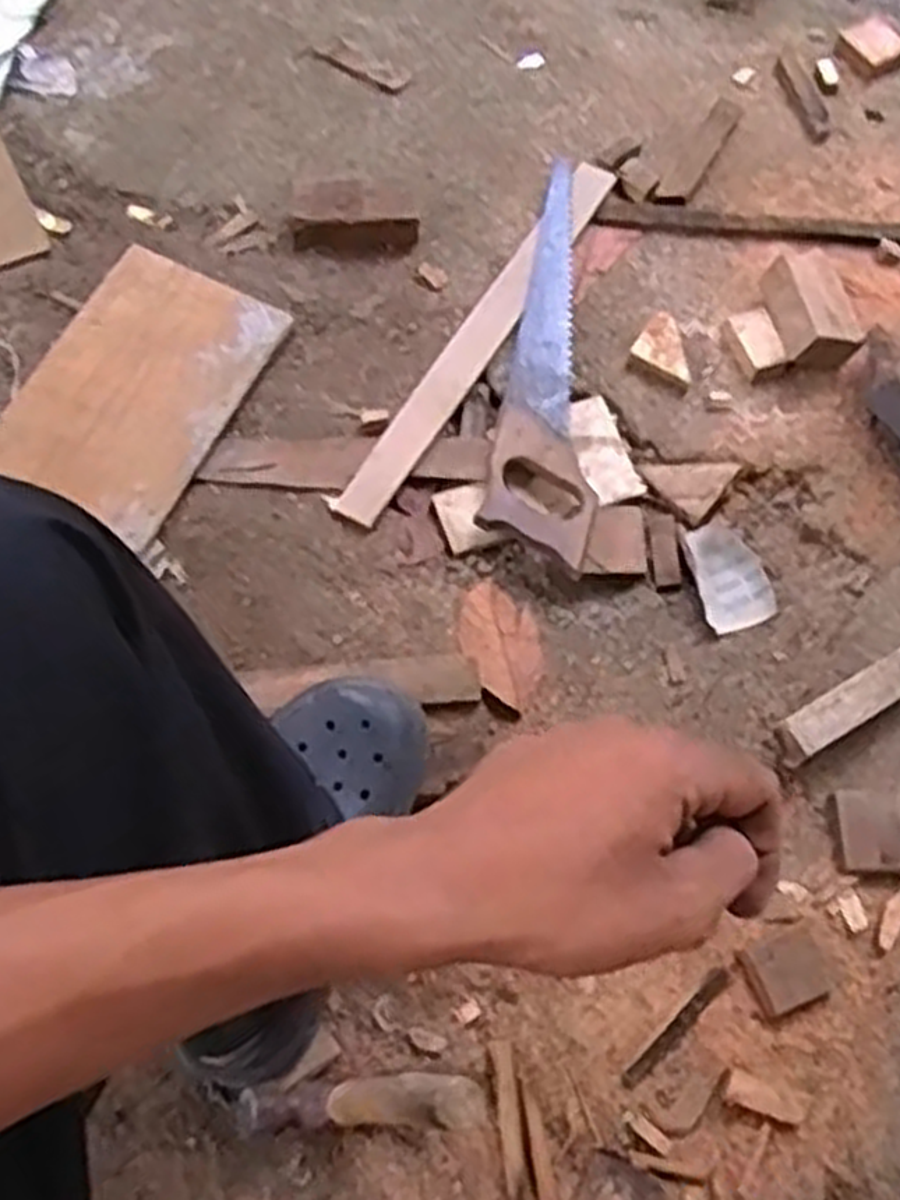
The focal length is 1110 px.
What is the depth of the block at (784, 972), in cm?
77.3
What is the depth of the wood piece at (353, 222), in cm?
103.7
